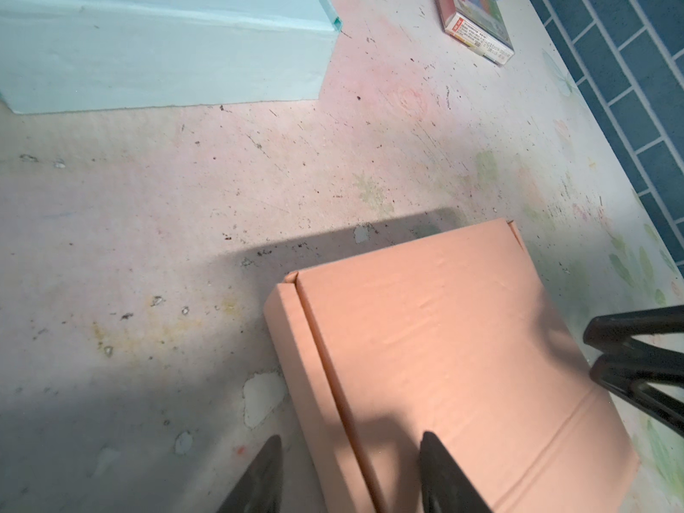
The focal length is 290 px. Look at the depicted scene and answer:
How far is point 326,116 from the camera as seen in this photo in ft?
0.67

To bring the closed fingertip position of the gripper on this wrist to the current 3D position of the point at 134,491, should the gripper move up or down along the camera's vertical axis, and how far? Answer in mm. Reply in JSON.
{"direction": "down", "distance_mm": 18}

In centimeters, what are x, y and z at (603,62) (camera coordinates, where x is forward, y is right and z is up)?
(52.5, 46.2, 31.8)

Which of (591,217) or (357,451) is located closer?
(357,451)

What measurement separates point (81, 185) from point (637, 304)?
1.673 feet

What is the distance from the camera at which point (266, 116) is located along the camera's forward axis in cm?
18.0

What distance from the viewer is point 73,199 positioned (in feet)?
0.40

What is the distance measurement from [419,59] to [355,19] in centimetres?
7.0

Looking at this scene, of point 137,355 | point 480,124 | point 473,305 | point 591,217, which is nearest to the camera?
point 137,355

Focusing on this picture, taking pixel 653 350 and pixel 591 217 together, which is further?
pixel 591 217

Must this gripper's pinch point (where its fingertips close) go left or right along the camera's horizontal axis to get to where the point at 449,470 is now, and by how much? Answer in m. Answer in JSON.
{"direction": "right", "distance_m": 0.027}

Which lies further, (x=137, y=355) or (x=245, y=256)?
(x=245, y=256)

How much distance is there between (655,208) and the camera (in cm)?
49.5

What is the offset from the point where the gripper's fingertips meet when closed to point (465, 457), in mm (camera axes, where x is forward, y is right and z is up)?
(11, 44, -11)

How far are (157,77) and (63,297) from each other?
97 millimetres

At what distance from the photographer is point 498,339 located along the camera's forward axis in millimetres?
135

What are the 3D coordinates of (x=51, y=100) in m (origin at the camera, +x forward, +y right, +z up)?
(0.126, -0.118, 0.059)

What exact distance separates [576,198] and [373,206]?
307mm

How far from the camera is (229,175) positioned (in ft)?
0.51

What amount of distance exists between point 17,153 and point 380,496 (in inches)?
7.06

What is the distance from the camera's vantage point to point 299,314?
9.8cm

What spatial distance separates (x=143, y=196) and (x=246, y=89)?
0.08m

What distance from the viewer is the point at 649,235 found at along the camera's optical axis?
0.43 meters

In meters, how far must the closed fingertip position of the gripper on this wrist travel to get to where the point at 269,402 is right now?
0.05

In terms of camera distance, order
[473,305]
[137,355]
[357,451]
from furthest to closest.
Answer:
[473,305] → [137,355] → [357,451]

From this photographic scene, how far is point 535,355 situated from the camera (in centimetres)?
14.1

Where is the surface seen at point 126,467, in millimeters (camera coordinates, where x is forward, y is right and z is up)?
(97, -76, -69)
